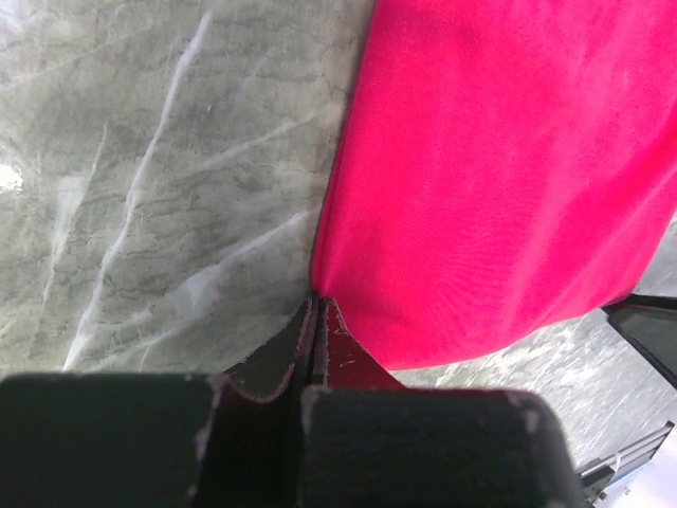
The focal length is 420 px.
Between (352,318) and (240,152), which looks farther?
(352,318)

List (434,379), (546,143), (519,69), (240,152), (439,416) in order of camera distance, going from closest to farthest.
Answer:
(439,416) → (240,152) → (519,69) → (546,143) → (434,379)

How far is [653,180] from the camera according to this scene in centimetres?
20.1

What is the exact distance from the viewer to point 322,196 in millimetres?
134

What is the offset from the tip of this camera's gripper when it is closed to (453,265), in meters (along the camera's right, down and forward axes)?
(0.052, -0.014, 0.013)

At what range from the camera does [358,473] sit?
0.097 ft

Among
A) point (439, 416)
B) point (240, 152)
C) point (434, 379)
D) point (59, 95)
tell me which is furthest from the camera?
point (434, 379)

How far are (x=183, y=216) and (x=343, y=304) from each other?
6.4 centimetres

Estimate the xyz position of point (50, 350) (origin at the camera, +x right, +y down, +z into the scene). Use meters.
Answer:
(-0.079, 0.026, 0.113)

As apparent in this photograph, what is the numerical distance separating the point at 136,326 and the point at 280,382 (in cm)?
6.9

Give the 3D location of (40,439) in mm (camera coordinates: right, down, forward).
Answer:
(-22, 14, 31)

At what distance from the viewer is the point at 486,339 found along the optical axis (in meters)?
0.187

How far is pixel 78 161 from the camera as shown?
0.317 feet

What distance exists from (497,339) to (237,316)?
0.122 m

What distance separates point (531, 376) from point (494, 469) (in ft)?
0.946

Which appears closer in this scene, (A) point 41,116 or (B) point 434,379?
(A) point 41,116

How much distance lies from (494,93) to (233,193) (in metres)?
0.093

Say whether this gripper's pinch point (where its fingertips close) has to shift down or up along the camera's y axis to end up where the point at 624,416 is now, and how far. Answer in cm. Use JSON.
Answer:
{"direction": "down", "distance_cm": 16.3}

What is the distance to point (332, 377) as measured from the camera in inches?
3.12

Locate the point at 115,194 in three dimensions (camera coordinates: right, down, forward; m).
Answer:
(-0.056, -0.016, 0.104)

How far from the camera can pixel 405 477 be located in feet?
0.096

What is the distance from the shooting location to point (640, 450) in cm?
60.1

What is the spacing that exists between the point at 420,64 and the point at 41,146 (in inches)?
4.00

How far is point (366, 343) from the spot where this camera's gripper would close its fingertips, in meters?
0.025

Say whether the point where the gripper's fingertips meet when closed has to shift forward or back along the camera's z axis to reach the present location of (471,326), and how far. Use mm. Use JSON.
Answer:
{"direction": "forward", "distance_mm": 29}

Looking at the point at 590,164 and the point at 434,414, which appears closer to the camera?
the point at 434,414

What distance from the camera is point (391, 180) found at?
0.136m
